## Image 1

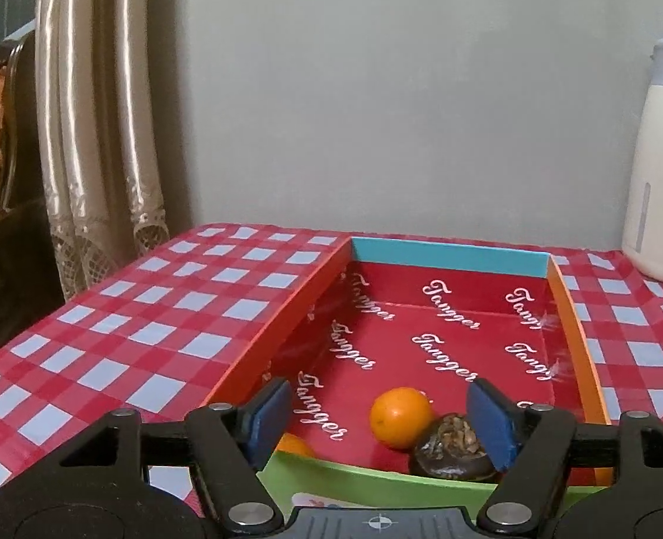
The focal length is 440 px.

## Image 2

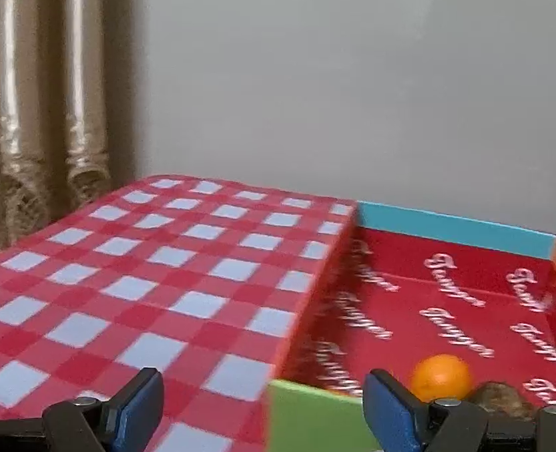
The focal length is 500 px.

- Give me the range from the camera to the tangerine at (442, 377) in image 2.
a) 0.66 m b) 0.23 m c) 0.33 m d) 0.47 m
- b
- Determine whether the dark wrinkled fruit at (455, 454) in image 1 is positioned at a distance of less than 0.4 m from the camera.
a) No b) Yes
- b
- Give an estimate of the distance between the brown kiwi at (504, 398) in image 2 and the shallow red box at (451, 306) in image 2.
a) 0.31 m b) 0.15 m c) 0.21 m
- b
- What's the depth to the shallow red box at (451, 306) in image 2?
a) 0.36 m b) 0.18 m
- a
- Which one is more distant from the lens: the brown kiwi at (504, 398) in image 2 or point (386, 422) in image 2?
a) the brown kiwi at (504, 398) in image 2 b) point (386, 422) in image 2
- a
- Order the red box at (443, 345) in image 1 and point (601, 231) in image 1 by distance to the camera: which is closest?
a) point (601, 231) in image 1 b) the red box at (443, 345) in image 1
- b
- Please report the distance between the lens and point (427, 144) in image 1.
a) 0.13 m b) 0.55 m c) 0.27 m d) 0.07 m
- b
